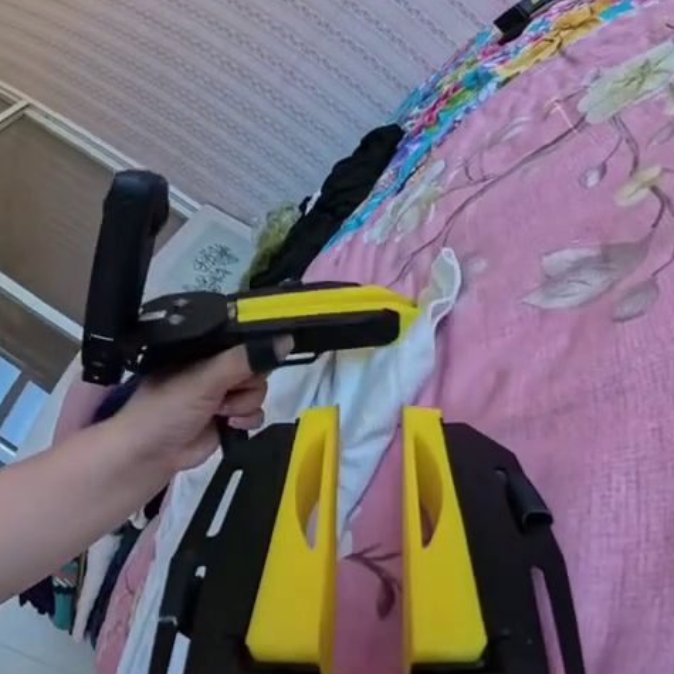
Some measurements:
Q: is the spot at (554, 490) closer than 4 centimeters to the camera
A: no
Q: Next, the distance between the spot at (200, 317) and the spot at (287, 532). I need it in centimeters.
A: Looks like 16.9 centimeters.
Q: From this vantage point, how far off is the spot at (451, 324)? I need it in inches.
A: It's roughly 7.8 inches from the lens.
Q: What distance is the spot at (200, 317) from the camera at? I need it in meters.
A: Somewhere near 0.220 meters.
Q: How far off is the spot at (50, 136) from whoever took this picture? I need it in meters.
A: Roughly 1.722 meters.
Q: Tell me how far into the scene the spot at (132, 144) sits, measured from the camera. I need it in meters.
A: About 1.791 meters from the camera.
